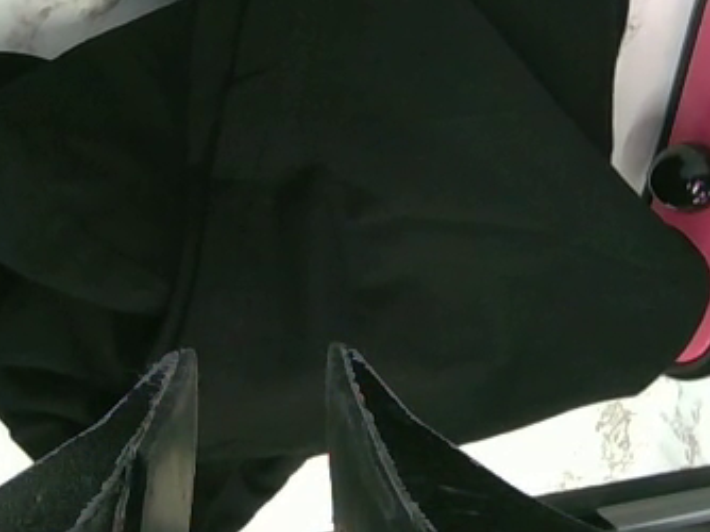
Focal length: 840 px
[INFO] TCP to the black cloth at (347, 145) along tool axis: 0.104 m
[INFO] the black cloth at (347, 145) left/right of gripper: right
